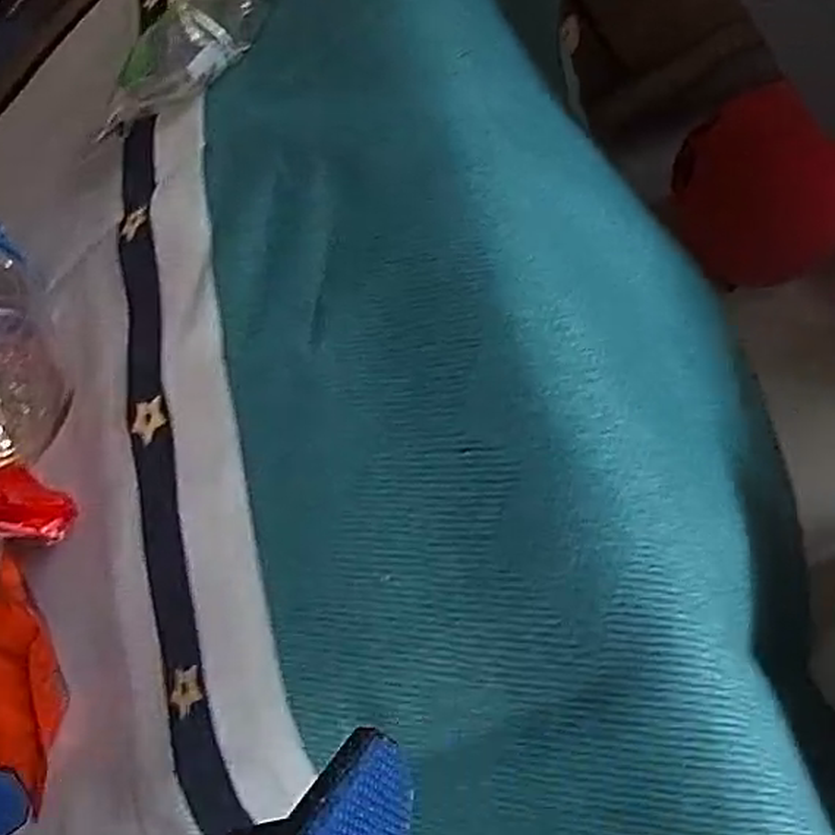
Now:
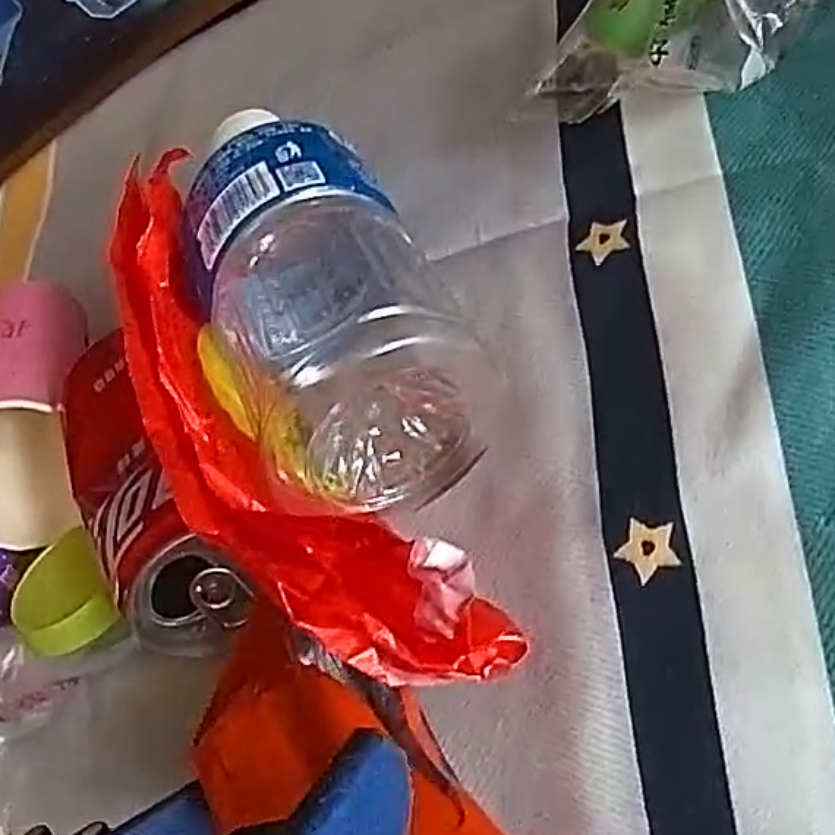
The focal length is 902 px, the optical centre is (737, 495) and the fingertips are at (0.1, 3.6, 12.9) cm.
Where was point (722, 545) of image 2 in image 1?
[184, 396]
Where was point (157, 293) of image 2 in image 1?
out of view
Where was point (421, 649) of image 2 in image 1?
out of view
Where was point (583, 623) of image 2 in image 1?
[119, 490]
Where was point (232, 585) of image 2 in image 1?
out of view
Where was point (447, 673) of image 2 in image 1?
[6, 527]
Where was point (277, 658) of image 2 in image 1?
out of view
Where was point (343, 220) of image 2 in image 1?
out of view
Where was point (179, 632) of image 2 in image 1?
out of view
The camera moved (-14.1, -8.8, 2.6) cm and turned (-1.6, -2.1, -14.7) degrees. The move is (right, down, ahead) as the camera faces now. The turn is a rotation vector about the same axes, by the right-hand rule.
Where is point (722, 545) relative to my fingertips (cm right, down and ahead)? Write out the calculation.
In image 1: (184, 396)
Lens distortion: too large to triangulate
Depth ≈ 21.2 cm
Right of the camera = (x - centre x) · depth / focal length = (722 - 737) · 21.2 / 902 = -0.4 cm
Down from the camera = (y - centre y) · depth / focal length = (545 - 495) · 21.2 / 902 = 1.2 cm
From the fingertips = (right, down, depth) - fingertips = (-0.4, 1.2, 21.2) - (0.1, 3.6, 12.9) = (-0.5, -2.4, 8.3) cm
Is that point where the fingertips would close? no
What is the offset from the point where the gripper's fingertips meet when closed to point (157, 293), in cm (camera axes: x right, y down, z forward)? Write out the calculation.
In image 1: out of view, so can't triangulate
Depth ≈ 19.3 cm
Right of the camera ≈ -14.9 cm
Down from the camera ≈ -5.2 cm
From the fingertips = (right, down, depth) - fingertips = (-14.9, -5.2, 19.3) - (0.1, 3.6, 12.9) = (-15.0, -8.8, 6.4) cm
Is that point where the fingertips would close? no
